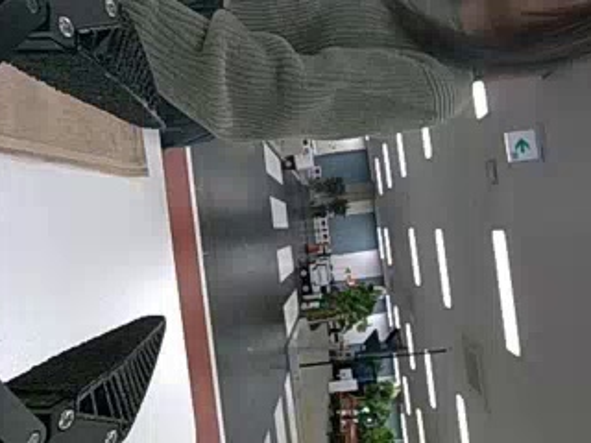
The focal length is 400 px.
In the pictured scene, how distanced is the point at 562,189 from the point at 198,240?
107.59 inches

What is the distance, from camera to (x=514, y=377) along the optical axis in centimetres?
401.3

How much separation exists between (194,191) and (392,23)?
2884 mm

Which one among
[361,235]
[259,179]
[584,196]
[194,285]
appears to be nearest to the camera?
[584,196]

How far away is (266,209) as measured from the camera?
638.4 cm

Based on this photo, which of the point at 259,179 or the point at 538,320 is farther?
the point at 259,179

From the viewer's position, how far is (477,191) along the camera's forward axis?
14.510 feet

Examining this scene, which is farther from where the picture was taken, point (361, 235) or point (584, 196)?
point (361, 235)

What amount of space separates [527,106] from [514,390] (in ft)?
9.551

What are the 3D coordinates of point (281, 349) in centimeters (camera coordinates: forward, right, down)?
(611.1, -19.9, 194.8)

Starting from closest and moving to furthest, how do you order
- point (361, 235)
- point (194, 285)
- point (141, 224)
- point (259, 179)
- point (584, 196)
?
point (141, 224) < point (584, 196) < point (194, 285) < point (259, 179) < point (361, 235)

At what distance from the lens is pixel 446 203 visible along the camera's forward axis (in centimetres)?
575.5

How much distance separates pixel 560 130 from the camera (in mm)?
2666

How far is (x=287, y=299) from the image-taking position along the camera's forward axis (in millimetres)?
7127

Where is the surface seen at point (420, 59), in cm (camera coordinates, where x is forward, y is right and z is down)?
(57.7, 18.4, -23.8)

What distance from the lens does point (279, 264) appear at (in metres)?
6.887

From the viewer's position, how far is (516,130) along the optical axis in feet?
10.828

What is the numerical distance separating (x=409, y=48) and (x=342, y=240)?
9.889m

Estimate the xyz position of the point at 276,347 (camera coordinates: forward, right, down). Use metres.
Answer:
(5.707, -0.264, 1.792)

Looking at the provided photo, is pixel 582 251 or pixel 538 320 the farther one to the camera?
pixel 538 320

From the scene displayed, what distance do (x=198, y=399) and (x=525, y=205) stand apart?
304.9cm

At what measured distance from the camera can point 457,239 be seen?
5.417m

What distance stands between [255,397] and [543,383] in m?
2.782
